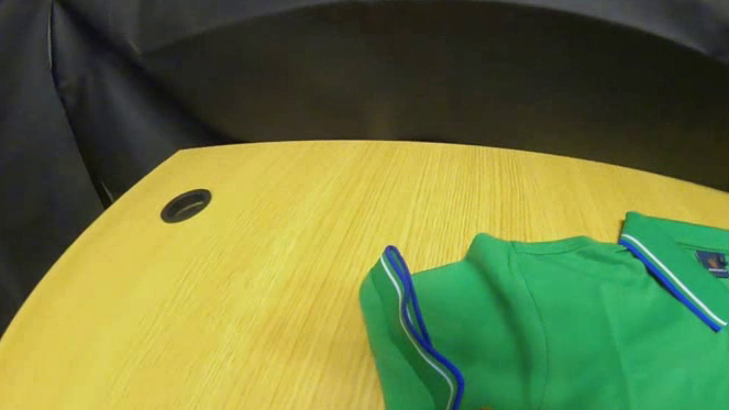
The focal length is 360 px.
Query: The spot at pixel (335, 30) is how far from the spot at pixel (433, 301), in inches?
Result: 12.1 inches.
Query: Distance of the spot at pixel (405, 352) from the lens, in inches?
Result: 6.3 inches.
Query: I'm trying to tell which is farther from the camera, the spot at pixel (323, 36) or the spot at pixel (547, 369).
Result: The spot at pixel (323, 36).
